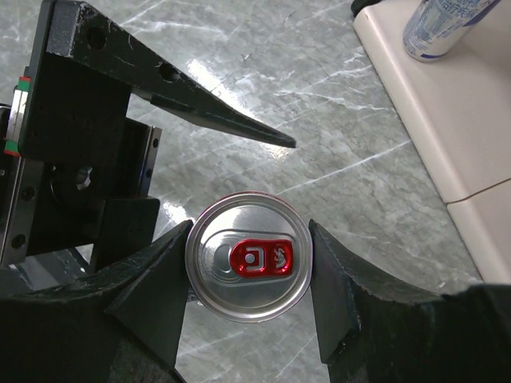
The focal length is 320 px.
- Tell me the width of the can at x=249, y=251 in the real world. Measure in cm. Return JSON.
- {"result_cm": 4.9}
